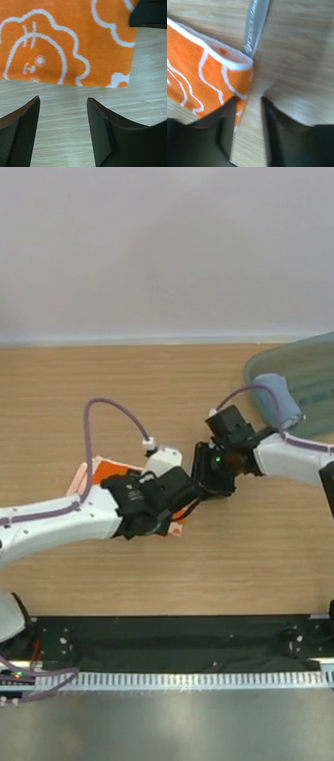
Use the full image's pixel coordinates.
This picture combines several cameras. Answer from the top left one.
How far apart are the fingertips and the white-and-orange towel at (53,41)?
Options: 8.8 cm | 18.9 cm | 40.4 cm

8.8 cm

